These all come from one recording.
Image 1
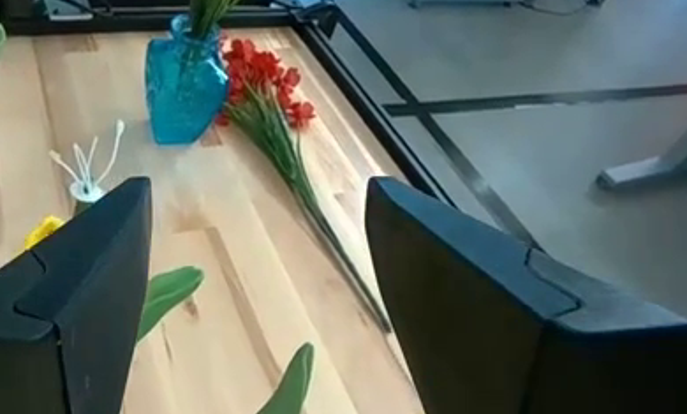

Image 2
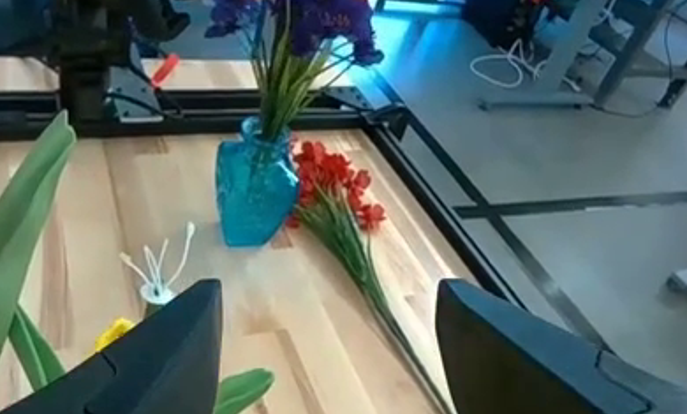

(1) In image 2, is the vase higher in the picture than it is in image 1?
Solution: no
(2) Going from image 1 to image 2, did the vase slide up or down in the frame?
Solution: down
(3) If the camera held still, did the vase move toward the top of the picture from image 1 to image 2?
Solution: no
